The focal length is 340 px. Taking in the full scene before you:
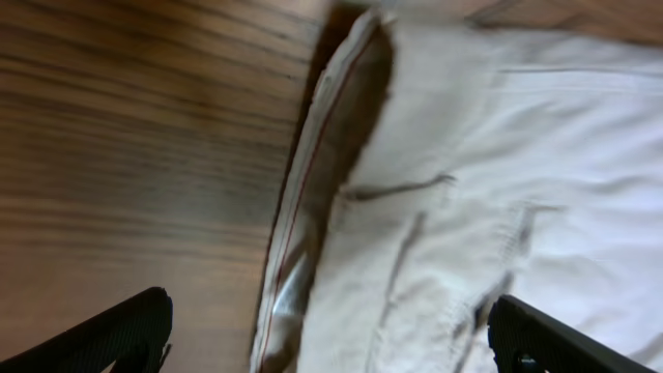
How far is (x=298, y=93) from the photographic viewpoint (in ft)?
0.440

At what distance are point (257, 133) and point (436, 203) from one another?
96 millimetres

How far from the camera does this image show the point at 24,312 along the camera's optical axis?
0.161m

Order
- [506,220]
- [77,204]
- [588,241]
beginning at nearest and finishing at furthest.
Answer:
[77,204]
[506,220]
[588,241]

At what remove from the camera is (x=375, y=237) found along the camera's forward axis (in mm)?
177

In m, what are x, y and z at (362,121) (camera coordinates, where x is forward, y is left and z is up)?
(0.145, -0.013, 0.028)

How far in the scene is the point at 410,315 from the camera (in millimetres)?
211

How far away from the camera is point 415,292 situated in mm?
202

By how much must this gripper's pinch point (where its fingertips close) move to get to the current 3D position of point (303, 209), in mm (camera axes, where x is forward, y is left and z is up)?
(66, 13, 23)

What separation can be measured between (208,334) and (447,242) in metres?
0.144

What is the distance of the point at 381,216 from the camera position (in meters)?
0.171

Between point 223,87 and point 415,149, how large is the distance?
88mm

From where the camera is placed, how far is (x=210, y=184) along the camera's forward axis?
0.146m

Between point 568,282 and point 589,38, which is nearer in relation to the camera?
point 589,38

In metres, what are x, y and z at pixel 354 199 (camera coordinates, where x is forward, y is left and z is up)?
(0.163, -0.011, -0.006)

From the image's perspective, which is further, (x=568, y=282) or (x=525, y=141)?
(x=568, y=282)

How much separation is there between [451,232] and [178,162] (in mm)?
141

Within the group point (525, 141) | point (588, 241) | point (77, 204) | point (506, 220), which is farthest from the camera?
point (588, 241)

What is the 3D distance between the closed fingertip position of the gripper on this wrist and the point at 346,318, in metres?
0.116

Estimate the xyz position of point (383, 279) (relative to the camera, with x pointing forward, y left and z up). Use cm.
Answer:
(19.2, -2.9, -5.2)

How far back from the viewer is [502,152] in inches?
6.52

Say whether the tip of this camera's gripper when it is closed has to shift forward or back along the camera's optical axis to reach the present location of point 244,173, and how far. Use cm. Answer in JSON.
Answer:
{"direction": "forward", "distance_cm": 5.1}

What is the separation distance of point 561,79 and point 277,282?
170 mm

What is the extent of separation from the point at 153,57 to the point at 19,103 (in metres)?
0.050

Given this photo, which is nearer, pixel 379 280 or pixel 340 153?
pixel 340 153

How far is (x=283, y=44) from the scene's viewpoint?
0.124 meters

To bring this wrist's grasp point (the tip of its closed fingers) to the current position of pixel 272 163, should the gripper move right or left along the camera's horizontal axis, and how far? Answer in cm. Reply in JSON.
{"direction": "left", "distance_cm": 2.5}
